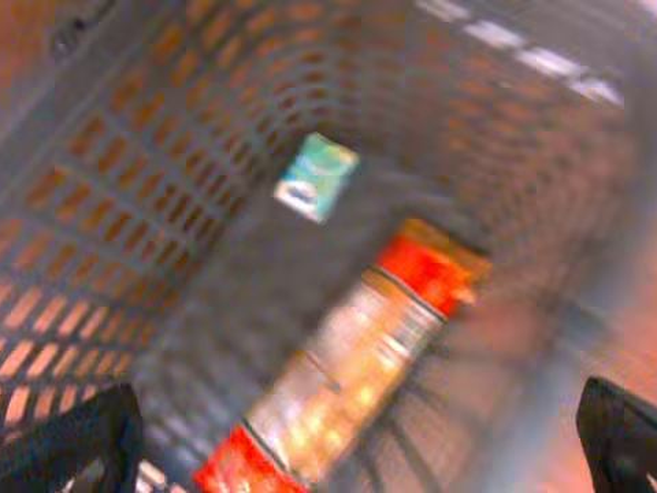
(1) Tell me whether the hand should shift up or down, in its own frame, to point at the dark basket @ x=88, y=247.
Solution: down
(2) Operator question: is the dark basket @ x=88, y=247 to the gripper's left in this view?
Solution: Yes.
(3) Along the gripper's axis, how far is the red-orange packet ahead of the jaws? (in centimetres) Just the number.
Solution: 22.2
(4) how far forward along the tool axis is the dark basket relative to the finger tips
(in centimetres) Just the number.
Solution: 19.3
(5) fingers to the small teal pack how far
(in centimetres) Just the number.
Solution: 34.6
